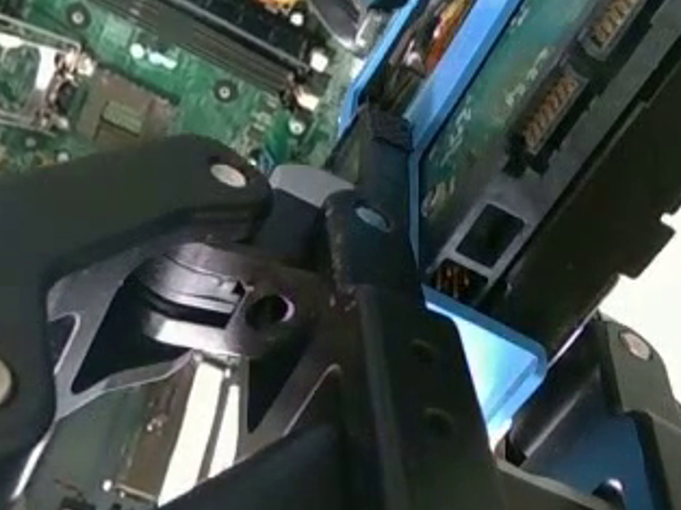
**Question:** Is point (499, 198) nearer to the point the photo was taken from than point (14, 430)?
**Answer:** Nope

**Question:** Please tell me the depth of point (198, 237) as seen from the camera. Use inches. Digits only.
**Answer:** 4.1

**Question:** how far between point (499, 198) and point (207, 226)
Use inches. Digits only.
**Answer:** 1.6

